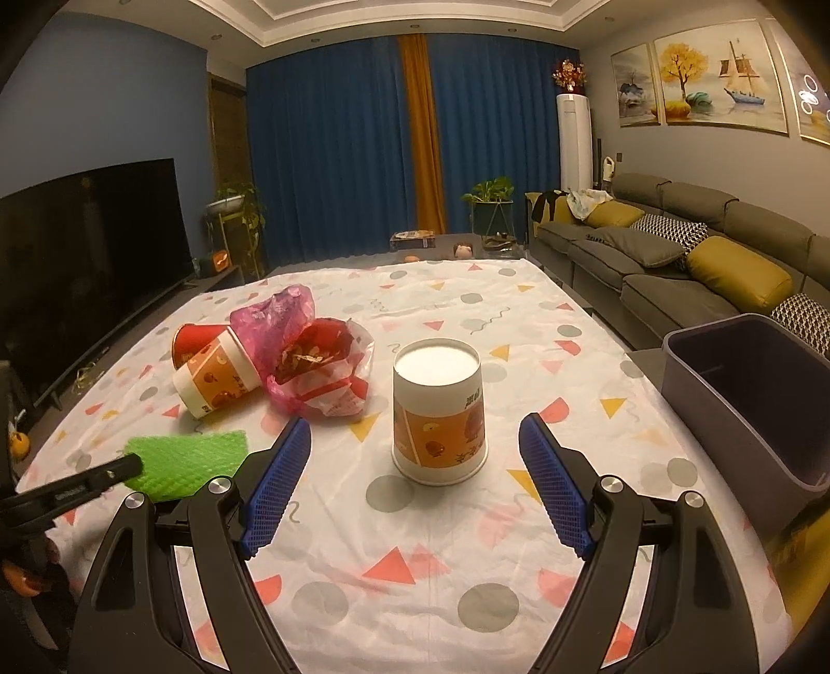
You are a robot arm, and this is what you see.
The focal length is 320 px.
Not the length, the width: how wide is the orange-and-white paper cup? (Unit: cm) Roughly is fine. 6 cm
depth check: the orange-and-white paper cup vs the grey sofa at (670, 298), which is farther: The grey sofa
